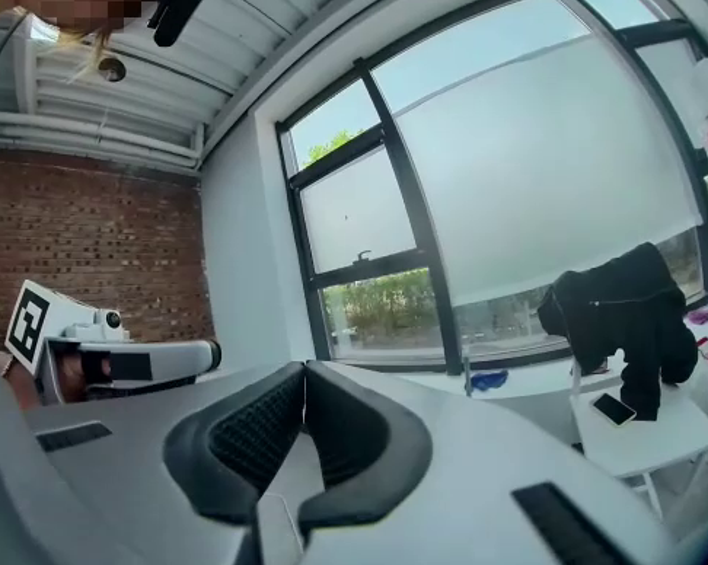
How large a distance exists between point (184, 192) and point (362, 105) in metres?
2.004

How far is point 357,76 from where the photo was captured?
1282 mm

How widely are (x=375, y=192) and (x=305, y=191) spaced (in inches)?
24.26

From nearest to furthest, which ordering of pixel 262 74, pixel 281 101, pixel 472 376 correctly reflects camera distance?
pixel 472 376 < pixel 262 74 < pixel 281 101

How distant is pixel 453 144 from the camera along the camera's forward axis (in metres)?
1.127

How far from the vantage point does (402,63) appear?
1147 mm

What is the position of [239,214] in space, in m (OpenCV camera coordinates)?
(-0.941, -0.554, 1.586)

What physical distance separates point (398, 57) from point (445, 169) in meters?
0.998

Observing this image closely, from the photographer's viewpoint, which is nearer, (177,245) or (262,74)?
(262,74)

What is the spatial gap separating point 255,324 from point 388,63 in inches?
89.23

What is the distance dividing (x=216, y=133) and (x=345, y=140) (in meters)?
1.376

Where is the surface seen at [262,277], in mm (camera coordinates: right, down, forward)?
(-650, -27, 1481)

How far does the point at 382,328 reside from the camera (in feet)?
4.907

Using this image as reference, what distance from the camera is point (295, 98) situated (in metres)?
1.417

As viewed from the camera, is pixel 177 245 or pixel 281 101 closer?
pixel 281 101

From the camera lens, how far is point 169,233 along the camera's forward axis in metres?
1.625

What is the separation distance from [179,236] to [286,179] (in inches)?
49.69

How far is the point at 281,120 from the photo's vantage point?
5.355 ft

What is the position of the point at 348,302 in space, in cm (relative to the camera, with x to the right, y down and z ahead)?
(-3.5, 14.3, 160.3)

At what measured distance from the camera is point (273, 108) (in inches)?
57.20

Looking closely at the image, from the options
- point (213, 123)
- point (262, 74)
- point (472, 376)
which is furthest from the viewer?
point (213, 123)

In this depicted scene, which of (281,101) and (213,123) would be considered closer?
(281,101)

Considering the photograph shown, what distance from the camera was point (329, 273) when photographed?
5.111 feet
